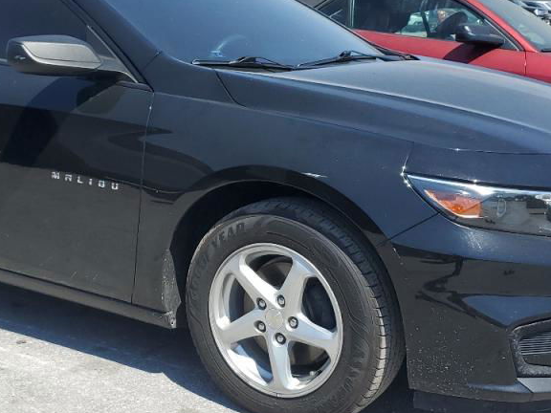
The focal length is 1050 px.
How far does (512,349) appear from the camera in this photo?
3.21 meters

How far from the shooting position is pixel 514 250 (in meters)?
3.16

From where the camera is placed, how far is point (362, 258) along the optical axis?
3.30m

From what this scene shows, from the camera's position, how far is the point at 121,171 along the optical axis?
3.72m

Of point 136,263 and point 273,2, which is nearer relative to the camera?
point 136,263

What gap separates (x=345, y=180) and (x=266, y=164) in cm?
28

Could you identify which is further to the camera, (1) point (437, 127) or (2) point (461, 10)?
(2) point (461, 10)

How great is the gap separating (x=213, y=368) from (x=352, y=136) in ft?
3.12

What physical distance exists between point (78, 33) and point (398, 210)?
1.48 metres

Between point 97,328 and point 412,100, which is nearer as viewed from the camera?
point 412,100

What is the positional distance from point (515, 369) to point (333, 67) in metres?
1.47

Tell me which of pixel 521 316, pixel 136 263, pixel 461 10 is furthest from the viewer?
pixel 461 10

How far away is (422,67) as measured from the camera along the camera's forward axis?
4.39 meters

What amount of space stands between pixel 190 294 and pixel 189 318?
0.32ft

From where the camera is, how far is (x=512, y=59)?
7.98 metres

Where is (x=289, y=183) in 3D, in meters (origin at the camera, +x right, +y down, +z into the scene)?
(0.04, -0.08, 3.40)

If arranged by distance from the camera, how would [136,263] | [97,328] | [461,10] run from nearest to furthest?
[136,263] < [97,328] < [461,10]

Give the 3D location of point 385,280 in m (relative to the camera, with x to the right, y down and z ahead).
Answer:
(0.34, 0.23, 3.31)

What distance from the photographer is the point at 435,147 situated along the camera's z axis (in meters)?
3.28

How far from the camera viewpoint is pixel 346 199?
3.29 metres

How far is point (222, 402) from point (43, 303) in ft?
4.56

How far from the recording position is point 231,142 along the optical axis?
3.50 m

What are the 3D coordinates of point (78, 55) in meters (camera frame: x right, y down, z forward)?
(-0.70, -0.54, 3.70)
